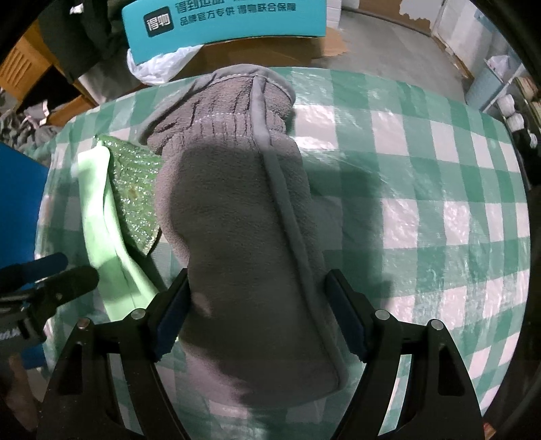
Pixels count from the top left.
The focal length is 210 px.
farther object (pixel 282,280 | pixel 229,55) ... pixel 229,55
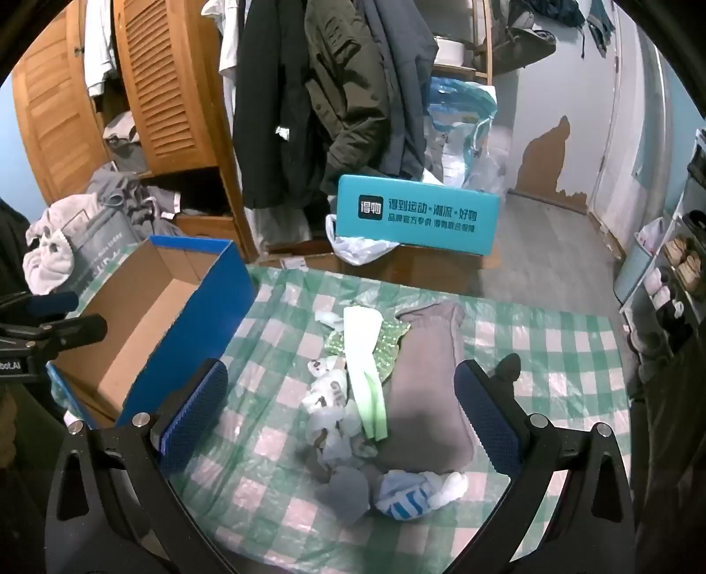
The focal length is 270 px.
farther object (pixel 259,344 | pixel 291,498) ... pixel 259,344
